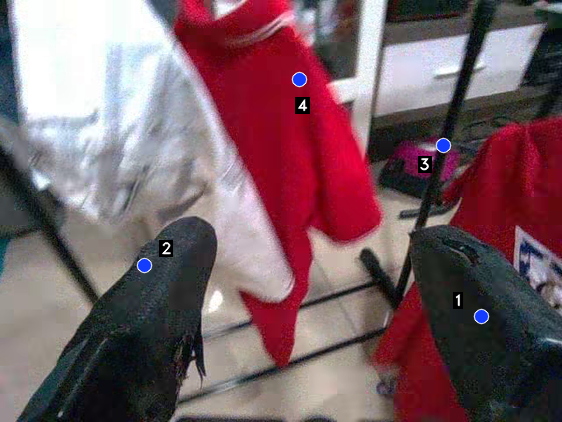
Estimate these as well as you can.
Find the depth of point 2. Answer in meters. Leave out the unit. 0.073
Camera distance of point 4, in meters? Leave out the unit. 0.338
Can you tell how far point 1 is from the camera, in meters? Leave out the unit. 0.068
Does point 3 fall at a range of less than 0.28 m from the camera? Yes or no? No
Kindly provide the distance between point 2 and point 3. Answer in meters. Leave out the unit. 0.708
